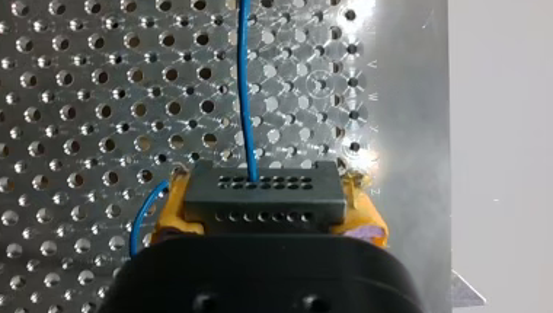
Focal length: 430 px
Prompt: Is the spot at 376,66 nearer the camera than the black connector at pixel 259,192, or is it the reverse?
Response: The black connector at pixel 259,192 is closer to the camera.

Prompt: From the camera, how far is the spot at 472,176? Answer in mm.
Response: The depth is 306 millimetres.

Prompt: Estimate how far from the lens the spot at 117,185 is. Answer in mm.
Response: Its depth is about 261 millimetres.

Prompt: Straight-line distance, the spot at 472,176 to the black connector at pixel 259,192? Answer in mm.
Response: That's roughly 234 millimetres.

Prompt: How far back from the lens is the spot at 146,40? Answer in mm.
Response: Looks like 256 millimetres.

